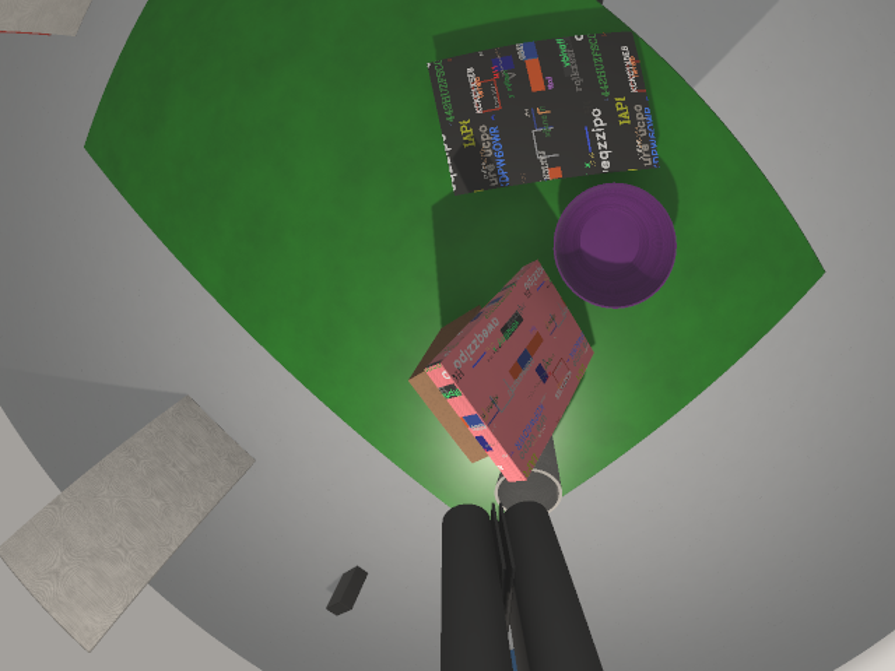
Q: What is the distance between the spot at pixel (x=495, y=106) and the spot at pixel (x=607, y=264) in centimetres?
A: 18.4
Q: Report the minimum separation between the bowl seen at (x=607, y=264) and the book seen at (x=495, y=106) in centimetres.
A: 1.1
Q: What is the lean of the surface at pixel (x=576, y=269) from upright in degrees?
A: 39
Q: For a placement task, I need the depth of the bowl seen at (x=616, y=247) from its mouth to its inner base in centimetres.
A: 3.6
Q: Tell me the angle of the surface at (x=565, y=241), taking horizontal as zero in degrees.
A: 53
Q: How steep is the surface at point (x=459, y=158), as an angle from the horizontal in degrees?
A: 0
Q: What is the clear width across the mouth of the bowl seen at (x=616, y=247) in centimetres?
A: 11.2
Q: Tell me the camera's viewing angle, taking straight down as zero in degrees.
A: 24
